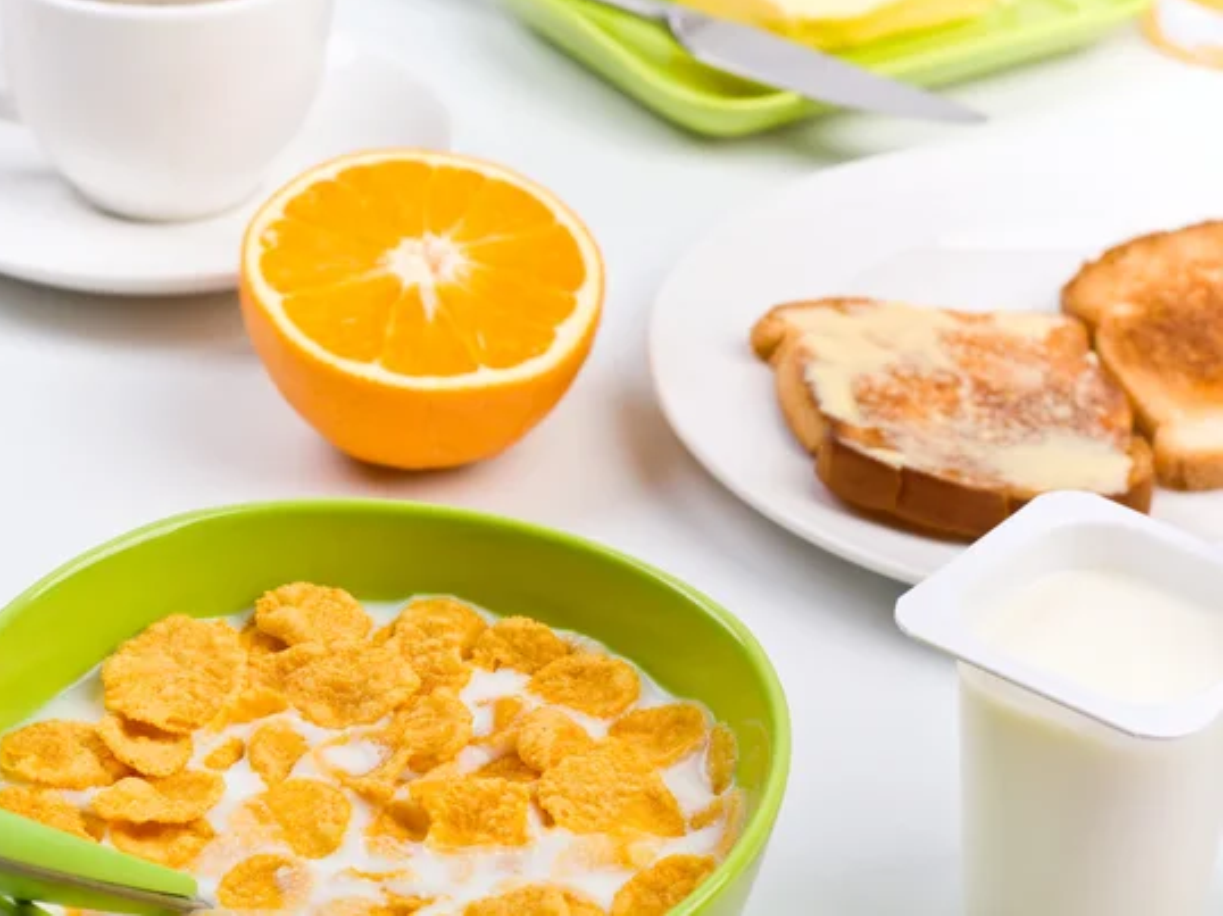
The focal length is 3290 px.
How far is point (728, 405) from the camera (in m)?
0.745
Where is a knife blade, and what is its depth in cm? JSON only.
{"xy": [805, 69], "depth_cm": 86.5}
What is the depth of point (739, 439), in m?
0.732
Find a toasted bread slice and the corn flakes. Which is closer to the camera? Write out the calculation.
Toasted bread slice: pixel (951, 407), depth ≈ 73.4 cm
Corn flakes: pixel (610, 794), depth ≈ 60.1 cm
Compare the depths: 60.1 < 73.4
Closer to the camera: corn flakes
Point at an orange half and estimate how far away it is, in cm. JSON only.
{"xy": [419, 305], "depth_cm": 72.3}
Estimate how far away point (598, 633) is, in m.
0.643
